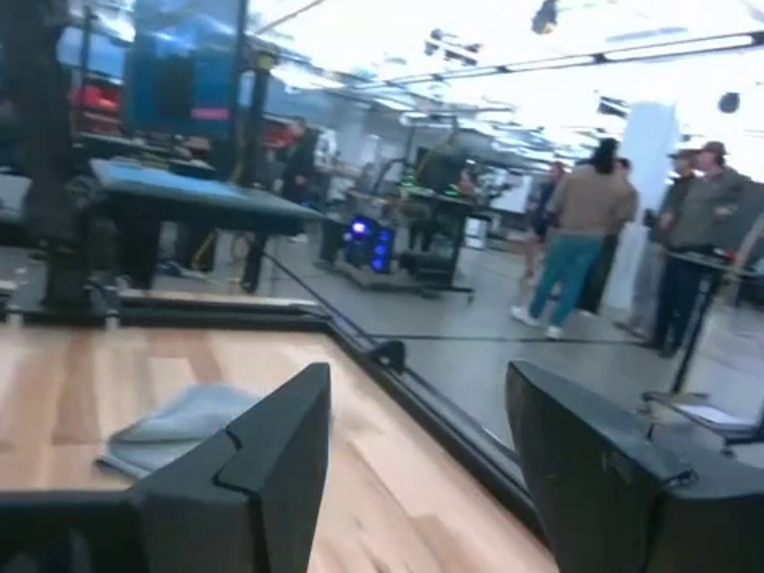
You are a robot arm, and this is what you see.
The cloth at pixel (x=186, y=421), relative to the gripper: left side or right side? That's left.
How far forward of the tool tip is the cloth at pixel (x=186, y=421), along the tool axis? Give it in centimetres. About 28.6 cm.
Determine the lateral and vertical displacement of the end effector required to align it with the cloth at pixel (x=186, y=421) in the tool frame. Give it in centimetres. Shift 16.9 cm to the left and 21.0 cm down.
